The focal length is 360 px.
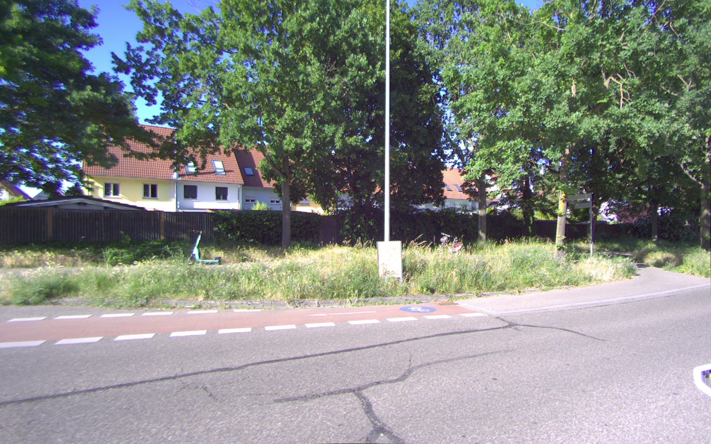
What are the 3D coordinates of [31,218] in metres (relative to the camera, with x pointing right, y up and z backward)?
(-13.01, 0.22, -14.52)

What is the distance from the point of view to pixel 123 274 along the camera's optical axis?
8511mm

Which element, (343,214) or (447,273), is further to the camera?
(343,214)

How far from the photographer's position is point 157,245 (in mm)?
14432

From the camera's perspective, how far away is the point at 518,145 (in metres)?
10.9

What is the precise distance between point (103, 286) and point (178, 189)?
27.0 meters

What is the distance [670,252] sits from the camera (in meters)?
15.5

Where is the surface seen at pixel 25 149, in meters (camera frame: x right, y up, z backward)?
(-17.24, 3.74, -18.90)

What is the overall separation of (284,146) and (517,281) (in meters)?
8.99

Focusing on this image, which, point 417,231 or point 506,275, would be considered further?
point 417,231

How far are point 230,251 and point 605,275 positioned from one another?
1321cm

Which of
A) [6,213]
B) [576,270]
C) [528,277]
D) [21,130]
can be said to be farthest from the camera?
[21,130]

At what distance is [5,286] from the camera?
7930 mm

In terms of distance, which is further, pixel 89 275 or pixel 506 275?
pixel 506 275

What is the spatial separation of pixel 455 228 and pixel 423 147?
8.94m

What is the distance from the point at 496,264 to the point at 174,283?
8.25 metres

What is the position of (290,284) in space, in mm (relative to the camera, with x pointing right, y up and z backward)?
(-1471, -1242, -7870)

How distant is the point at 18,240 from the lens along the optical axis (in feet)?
45.3

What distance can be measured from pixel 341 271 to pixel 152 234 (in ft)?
39.1

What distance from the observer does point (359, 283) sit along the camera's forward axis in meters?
8.26

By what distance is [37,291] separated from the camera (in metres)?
7.85

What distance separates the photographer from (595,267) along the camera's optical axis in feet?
38.9

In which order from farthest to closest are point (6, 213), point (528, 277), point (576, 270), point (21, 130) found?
1. point (21, 130)
2. point (6, 213)
3. point (576, 270)
4. point (528, 277)
